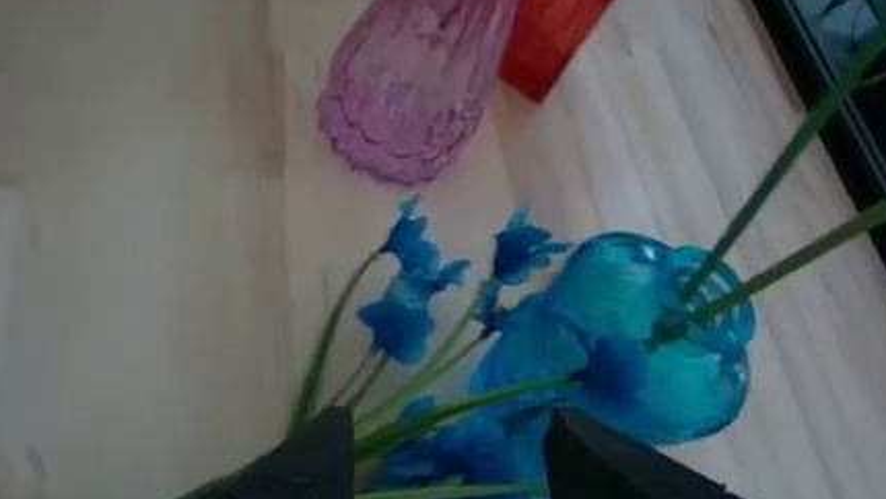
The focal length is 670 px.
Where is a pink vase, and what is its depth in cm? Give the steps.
Pixel: (417, 60)
Edge pixels: (354, 27), (495, 74)
Span in the image = sqrt((495 - 354)^2 + (74 - 27)^2) = 149 px
Actual span: about 5.8 cm
Distance = focal length * actual span / span in the image = 670 * 5.8 / 149 = 26.1 cm
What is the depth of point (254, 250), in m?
0.250
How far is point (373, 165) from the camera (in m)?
0.281
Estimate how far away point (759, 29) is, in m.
0.495
